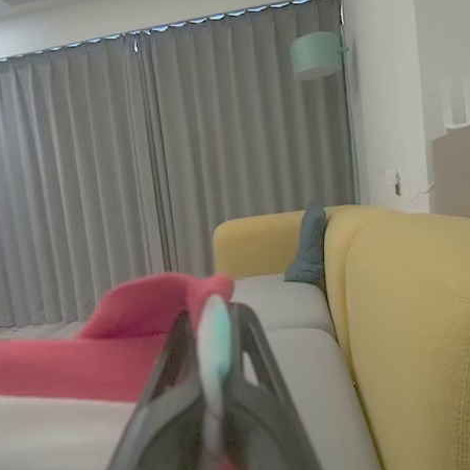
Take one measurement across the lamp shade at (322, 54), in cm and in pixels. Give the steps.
Real span ≈ 29.9 cm
Endpoints: (291, 57), (342, 53)
Apparent span = √((342 - 291)² + (57 - 53)²) = 51 px
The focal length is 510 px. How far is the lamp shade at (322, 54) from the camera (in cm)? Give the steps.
Depth = focal length · real span / apparent span = 510 · 29.9 / 51 = 299.0 cm
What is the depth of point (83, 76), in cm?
380.7
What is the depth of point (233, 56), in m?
3.637
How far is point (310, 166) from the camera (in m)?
3.647
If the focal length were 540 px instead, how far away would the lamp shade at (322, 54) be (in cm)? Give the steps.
Depth = focal length · real span / apparent span = 540 · 29.9 / 51 = 316.6 cm
